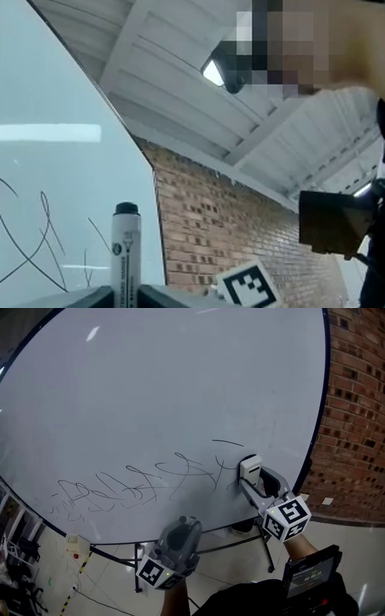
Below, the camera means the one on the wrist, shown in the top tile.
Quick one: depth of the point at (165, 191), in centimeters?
Looks like 140.3 centimeters.
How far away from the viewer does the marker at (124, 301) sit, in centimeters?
About 7.9 centimeters from the camera.
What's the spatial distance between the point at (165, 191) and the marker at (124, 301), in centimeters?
About 134.7 centimeters, straight-line.
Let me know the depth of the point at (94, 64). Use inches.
Maybe 57.5 inches.
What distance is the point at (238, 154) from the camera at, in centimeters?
Close to 248.6 centimeters.
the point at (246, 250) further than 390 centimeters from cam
no
